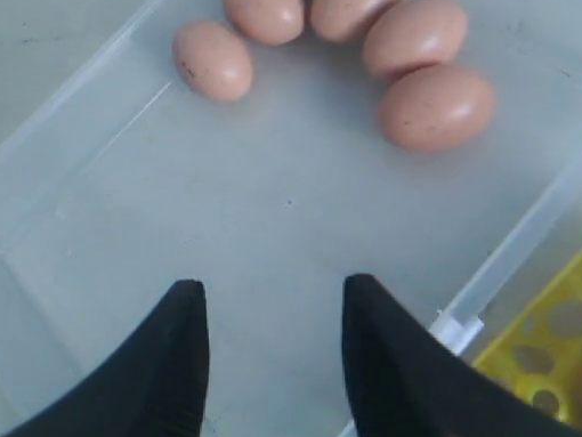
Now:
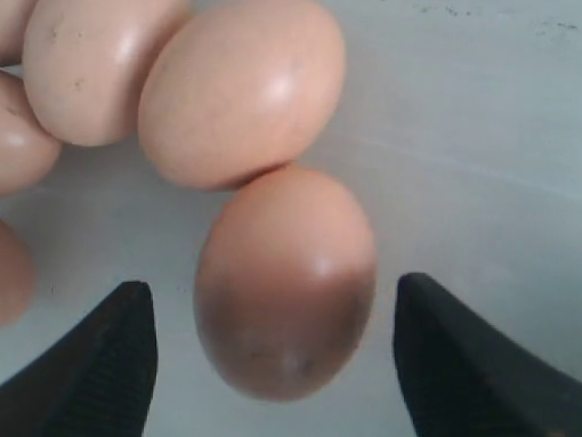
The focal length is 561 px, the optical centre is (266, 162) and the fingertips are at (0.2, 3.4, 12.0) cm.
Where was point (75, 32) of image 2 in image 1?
out of view
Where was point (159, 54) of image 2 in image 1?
[386, 11]
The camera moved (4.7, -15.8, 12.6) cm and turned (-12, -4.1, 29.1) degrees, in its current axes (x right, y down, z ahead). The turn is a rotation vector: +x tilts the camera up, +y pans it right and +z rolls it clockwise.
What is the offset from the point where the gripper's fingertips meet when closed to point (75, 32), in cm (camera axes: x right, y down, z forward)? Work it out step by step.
Match in image 1: out of view, so can't triangulate
Depth by eye ≈ 14.0 cm
Right of the camera = (x - centre x) · depth / focal length = (75 - 266) · 14.0 / 561 = -4.8 cm
Down from the camera = (y - centre y) · depth / focal length = (32 - 162) · 14.0 / 561 = -3.2 cm
Offset = (right, down, depth) - fingertips = (-4.8, -3.2, 14.0) - (0.2, 3.4, 12.0) = (-5.0, -6.6, 2.0) cm
If I closed now, would that point be between the fingertips? no
